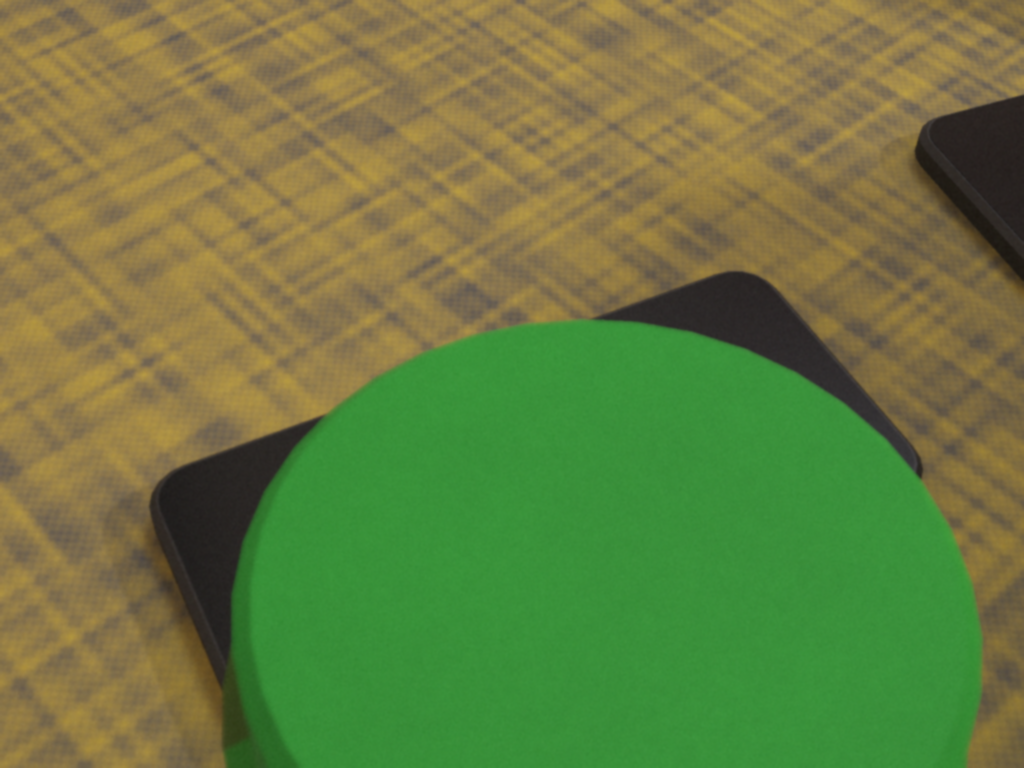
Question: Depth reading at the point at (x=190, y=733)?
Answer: 10.1 in.

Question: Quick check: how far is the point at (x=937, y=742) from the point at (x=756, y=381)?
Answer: 1.8 in.

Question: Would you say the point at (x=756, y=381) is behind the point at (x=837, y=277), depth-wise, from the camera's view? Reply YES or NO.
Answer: NO.

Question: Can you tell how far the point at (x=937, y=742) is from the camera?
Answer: 5.2 in.

